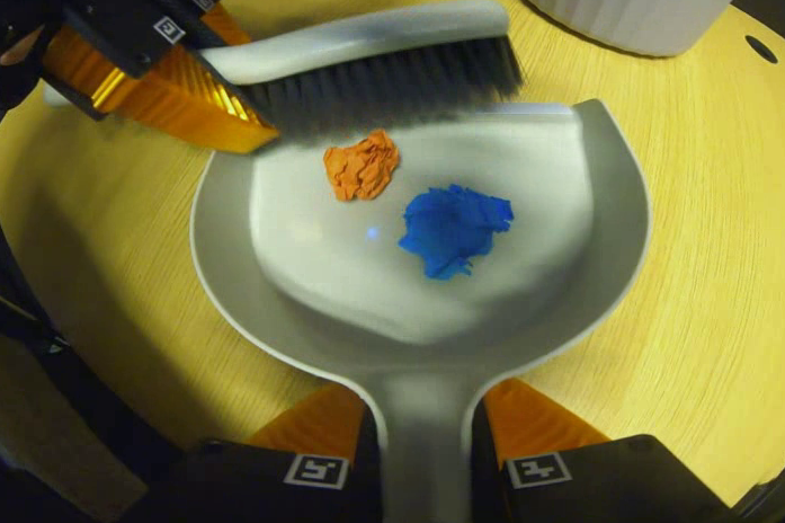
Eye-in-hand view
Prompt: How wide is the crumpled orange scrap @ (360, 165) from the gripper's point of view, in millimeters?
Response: 38 mm

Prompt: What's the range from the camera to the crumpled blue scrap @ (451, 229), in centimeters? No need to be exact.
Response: 16 cm

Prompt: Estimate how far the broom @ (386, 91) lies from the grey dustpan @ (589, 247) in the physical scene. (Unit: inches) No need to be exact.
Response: 5 in

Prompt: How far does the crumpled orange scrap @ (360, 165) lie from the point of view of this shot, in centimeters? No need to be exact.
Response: 18 cm

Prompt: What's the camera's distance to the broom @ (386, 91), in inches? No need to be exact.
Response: 6 in

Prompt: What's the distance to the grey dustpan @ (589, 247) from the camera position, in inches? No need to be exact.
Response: 6 in

